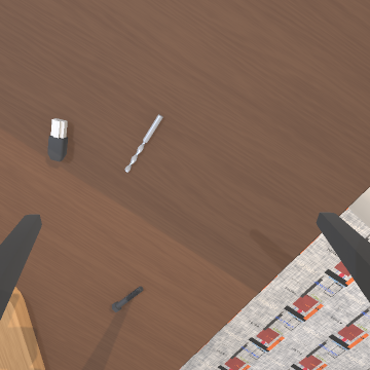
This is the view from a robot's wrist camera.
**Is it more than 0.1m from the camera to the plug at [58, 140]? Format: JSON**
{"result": true}

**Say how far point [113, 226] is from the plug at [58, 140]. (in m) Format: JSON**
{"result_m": 0.099}

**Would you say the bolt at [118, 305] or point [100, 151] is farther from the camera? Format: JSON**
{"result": "bolt at [118, 305]"}

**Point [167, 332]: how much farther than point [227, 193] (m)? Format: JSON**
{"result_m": 0.061}

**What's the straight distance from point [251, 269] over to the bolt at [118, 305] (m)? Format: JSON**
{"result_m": 0.144}

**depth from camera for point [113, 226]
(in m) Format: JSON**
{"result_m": 0.299}

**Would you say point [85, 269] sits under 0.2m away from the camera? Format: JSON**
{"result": false}

